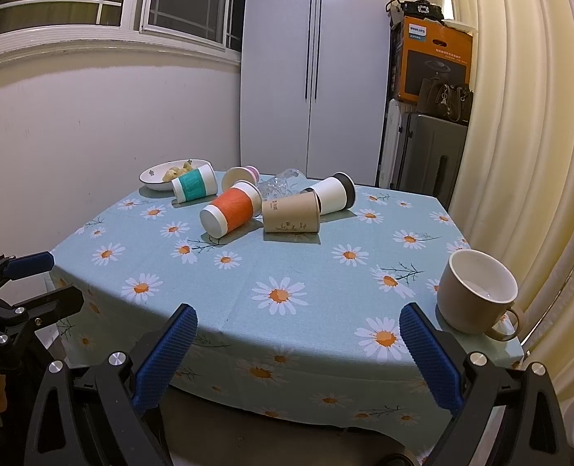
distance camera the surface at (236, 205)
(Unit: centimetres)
From where the picture was taken, the surface at (236, 205) is about 39 centimetres away.
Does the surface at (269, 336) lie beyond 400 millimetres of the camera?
nope
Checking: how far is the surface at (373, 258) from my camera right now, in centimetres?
The camera sees the surface at (373, 258) at a depth of 36 centimetres.
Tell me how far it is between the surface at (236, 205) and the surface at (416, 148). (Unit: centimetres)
Going straight from the surface at (236, 205) to the surface at (416, 148) covers 106 centimetres.
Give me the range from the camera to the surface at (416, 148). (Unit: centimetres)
The z-distance from the camera to the surface at (416, 148) is 108 centimetres.
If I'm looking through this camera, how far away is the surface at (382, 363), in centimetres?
Relative to the camera, the surface at (382, 363) sits at a depth of 21 centimetres.
